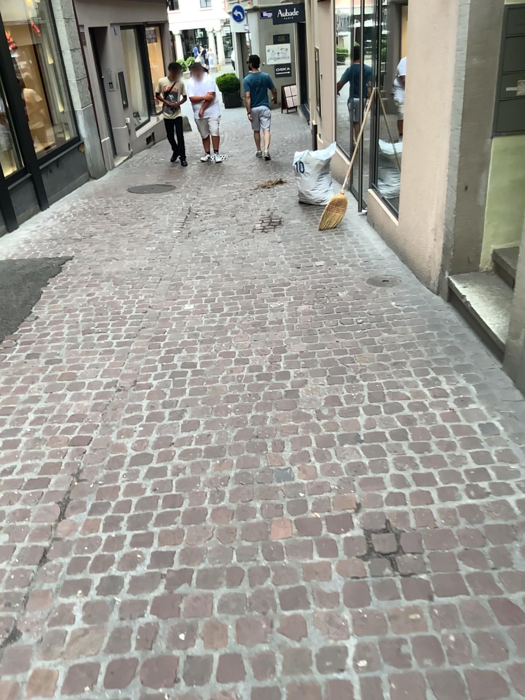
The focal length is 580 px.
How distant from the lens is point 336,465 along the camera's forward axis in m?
2.49

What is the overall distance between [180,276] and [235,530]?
122 inches

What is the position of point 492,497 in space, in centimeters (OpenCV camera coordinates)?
(88, 59, 220)

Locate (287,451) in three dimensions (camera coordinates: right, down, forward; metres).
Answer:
(0.12, 0.49, 2.61)

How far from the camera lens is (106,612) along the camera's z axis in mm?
1902

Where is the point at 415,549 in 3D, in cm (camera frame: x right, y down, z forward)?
(54, 72, 202)

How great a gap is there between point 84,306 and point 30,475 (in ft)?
6.88

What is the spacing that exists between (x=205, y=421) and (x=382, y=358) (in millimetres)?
1107

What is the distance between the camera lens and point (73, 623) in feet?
6.15

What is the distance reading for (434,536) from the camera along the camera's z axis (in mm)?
2070

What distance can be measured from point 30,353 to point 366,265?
273cm

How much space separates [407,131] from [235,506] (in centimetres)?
329

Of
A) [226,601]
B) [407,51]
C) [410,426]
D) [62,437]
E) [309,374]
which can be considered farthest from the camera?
[407,51]

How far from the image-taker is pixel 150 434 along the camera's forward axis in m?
2.83

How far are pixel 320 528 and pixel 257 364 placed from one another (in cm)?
139

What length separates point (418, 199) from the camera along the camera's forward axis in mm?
4281

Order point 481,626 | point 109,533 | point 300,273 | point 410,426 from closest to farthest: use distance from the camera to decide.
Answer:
point 481,626, point 109,533, point 410,426, point 300,273

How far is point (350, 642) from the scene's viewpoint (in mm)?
1728

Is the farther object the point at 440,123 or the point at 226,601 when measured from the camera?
the point at 440,123

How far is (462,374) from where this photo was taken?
3068 millimetres

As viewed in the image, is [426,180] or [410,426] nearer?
[410,426]

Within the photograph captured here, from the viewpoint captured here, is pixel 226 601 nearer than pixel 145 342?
Yes

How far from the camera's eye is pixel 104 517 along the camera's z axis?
2320 millimetres
